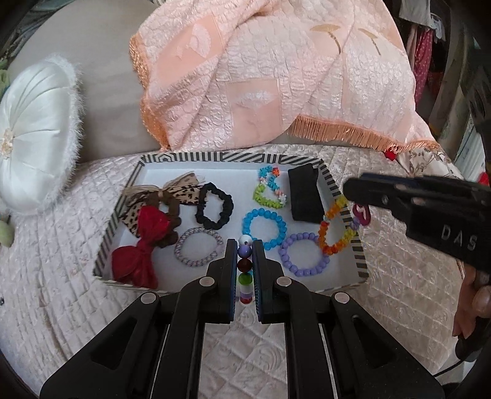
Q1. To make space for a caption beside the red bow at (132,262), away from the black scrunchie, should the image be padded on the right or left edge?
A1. left

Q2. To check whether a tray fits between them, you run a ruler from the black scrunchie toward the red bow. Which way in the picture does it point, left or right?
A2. left

